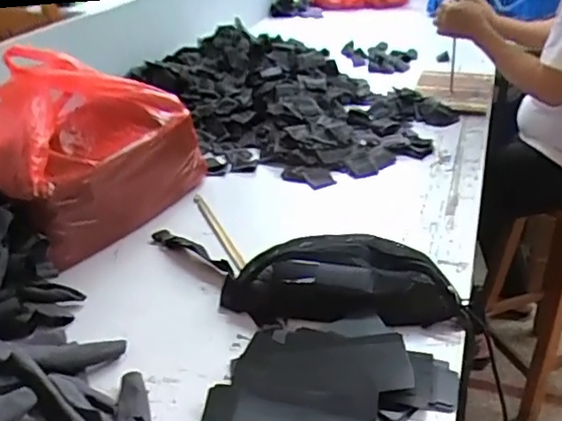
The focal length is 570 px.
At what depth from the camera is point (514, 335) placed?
68.25 inches

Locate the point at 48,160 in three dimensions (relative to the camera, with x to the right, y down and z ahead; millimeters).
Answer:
(-316, -68, 778)

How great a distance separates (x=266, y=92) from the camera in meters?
1.240

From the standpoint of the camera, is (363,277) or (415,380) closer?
(415,380)

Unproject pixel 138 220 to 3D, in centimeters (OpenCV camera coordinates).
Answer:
(-24.2, 1.7, 97.4)

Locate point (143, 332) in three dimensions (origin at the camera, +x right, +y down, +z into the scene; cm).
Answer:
(-17.1, 15.2, 71.0)

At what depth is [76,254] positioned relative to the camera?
860 millimetres

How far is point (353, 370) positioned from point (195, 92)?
0.864 meters

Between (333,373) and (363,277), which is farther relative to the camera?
(363,277)

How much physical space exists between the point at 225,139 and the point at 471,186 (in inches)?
19.74

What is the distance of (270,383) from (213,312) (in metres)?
0.164

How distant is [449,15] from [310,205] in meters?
0.470

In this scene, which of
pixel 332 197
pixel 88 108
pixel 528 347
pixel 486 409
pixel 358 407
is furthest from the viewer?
pixel 528 347

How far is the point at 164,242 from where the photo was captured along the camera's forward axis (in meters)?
0.896

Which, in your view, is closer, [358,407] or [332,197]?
[358,407]

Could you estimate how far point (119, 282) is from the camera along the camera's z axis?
81.8 centimetres

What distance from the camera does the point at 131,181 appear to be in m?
0.908

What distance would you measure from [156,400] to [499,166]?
31.61 inches

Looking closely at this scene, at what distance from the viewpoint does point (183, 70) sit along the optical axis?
1.313 meters

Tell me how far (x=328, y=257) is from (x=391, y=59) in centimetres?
97.1

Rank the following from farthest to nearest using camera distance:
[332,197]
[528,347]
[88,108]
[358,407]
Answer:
[528,347] > [332,197] > [88,108] > [358,407]

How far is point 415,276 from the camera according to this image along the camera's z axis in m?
0.727

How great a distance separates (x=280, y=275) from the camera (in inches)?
29.09
